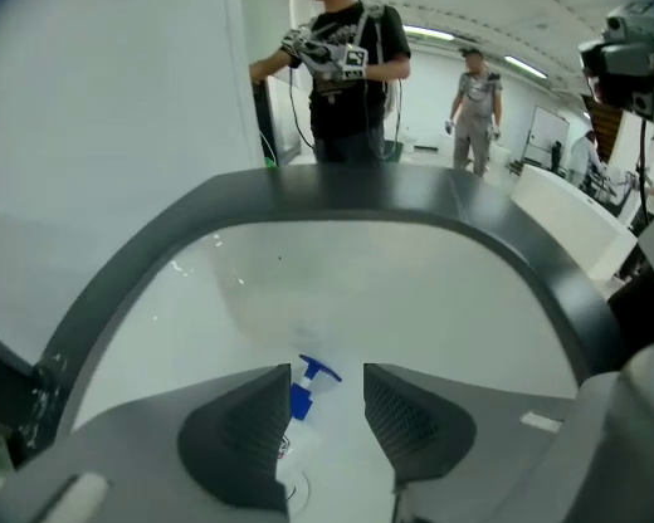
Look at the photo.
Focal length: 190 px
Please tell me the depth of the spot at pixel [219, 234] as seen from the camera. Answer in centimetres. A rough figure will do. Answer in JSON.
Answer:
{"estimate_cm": 17}
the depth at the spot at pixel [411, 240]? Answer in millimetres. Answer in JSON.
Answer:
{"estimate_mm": 158}
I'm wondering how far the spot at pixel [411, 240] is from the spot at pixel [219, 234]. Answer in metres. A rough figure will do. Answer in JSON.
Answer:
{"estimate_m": 0.18}
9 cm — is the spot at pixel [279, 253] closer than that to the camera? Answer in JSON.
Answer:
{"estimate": false}
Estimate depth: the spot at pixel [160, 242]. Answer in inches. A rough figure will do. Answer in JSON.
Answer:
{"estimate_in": 6}
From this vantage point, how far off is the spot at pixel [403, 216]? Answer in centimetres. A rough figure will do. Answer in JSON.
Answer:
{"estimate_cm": 16}
